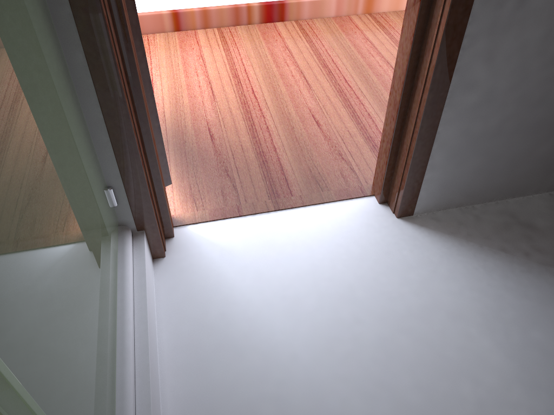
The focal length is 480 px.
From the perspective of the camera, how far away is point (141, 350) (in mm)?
1093

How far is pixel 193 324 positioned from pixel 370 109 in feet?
3.96

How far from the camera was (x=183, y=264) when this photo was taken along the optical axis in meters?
1.43

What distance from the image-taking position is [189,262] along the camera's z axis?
1.44 meters

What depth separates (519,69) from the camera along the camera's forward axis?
4.15ft

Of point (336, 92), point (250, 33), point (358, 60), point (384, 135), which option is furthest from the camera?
point (250, 33)

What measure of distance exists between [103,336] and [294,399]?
0.48 m

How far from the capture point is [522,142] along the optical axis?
1461mm

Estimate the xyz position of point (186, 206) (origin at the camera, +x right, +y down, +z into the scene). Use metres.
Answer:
(-0.30, 0.00, 1.61)

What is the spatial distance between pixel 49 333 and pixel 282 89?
1.69 metres

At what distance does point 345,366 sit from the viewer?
3.94 ft

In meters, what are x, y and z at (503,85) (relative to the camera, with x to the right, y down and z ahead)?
(0.61, -0.33, 1.29)

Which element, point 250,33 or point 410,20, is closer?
point 410,20

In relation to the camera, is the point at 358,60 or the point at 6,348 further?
the point at 358,60

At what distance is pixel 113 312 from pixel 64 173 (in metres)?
0.36

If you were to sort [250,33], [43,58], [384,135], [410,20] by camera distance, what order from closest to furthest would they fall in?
1. [43,58]
2. [410,20]
3. [384,135]
4. [250,33]

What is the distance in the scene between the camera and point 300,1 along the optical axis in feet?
8.54

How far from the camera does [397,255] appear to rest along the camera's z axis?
146 centimetres

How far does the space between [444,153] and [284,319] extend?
674mm

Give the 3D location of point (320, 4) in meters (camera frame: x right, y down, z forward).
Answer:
(0.24, -1.12, 2.63)

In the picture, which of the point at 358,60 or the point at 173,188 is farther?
the point at 358,60

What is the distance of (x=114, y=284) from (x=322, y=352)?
542 mm

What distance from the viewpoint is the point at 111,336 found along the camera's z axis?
39.4 inches
